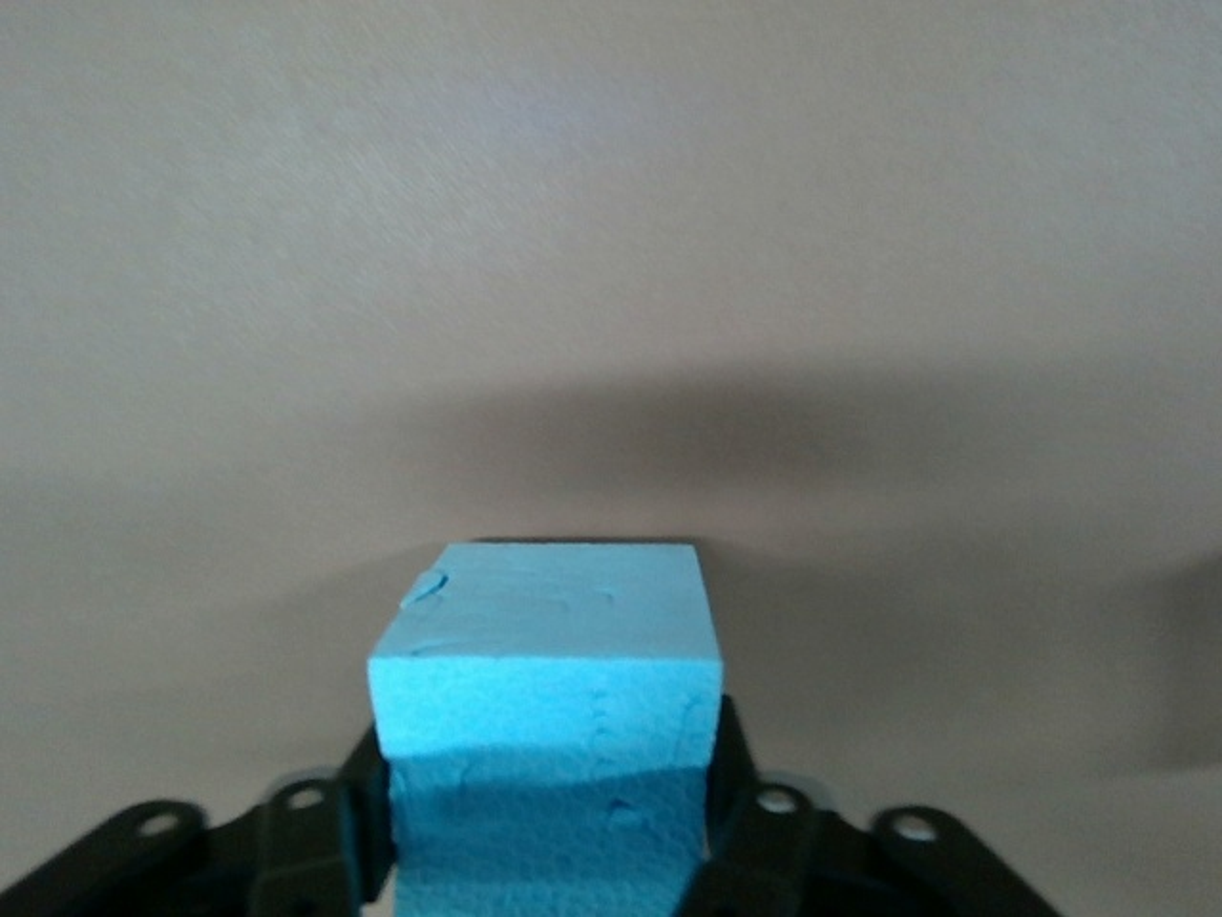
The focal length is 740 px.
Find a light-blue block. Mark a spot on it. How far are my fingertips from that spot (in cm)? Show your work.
Where the fingertips would meet: pixel (567, 730), depth: about 16.4 cm
Light-blue block: pixel (545, 677), depth: about 12.1 cm
Forward = object depth - fingertip depth = 12.1 - 16.4 = -4.3 cm
Right of the fingertips: about -0.1 cm
Down from the fingertips: about -2.4 cm
Distance = sqrt(forward^2 + right^2 + down^2) = sqrt((-4.3)^2 + (-0.1)^2 + (-2.4)^2) = 4.9 cm
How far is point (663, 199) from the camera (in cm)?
18.1
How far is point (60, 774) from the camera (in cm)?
21.0
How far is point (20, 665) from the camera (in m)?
0.203
